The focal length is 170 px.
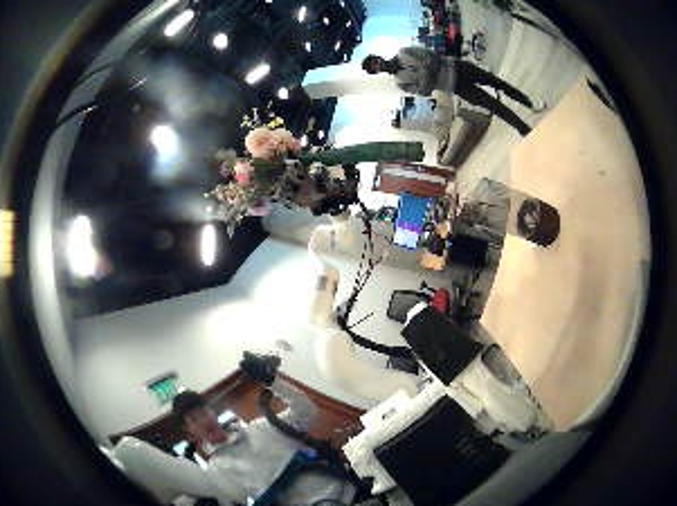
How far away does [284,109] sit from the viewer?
3406 millimetres

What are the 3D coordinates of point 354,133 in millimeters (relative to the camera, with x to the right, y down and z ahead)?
(435, -3266, 4023)

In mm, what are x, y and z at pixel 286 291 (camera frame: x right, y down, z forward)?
(-805, 599, 2557)

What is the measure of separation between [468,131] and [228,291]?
462.0 cm

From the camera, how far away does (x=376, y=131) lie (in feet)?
12.465

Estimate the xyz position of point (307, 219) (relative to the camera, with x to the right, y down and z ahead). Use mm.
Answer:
(-595, -637, 3139)

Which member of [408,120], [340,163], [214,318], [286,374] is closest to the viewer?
[340,163]

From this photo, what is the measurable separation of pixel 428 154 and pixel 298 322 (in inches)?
177.55

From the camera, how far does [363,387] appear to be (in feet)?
1.024

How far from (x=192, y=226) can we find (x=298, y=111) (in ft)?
13.773

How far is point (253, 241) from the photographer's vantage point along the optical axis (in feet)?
11.493

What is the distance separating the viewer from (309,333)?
76.98 inches

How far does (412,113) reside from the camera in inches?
116.84

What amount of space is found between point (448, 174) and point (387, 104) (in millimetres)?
2512

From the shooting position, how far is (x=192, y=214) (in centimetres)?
212.5

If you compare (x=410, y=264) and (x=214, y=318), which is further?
(x=410, y=264)

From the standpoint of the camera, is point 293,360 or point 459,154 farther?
point 459,154

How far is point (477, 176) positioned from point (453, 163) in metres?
1.086

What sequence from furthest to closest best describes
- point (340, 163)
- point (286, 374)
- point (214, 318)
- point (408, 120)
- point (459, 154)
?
1. point (408, 120)
2. point (459, 154)
3. point (214, 318)
4. point (286, 374)
5. point (340, 163)

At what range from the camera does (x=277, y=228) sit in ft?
11.204

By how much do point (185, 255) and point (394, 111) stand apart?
5260 millimetres

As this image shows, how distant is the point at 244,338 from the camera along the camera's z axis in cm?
165.3

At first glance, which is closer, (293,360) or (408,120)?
(293,360)
